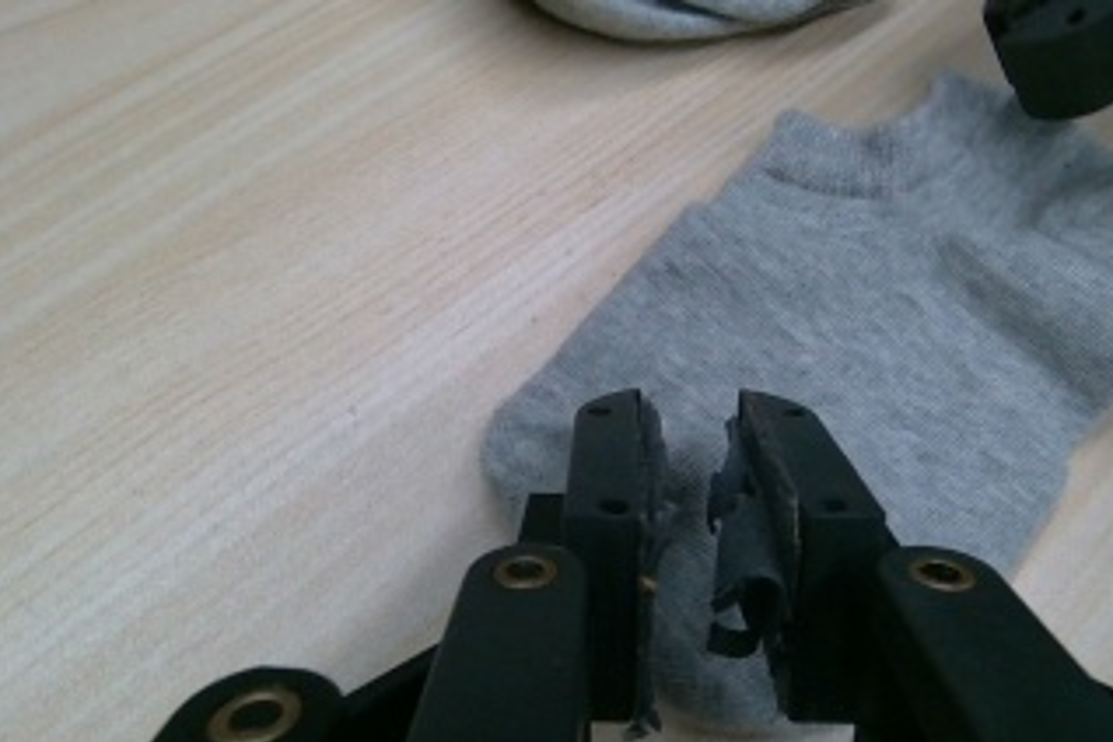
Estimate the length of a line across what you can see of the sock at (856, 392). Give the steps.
Physical size ~ 7.9 cm
Endpoints: (675, 222), (1025, 551)
Size in the image = sqrt((1025 - 675)**2 + (551 - 222)**2) = 480 px
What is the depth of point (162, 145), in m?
0.141
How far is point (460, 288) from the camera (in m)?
0.134
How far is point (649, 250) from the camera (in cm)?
13.5
